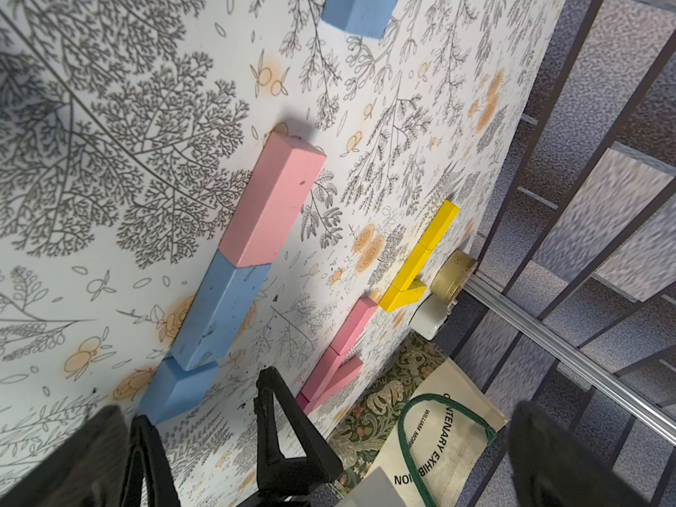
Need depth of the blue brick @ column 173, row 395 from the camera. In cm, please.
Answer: 19.6 centimetres
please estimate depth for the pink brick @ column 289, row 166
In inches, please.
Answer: 6.7 inches
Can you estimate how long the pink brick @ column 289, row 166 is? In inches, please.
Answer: 2.4 inches
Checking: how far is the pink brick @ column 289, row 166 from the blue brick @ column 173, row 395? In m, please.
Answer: 0.124 metres
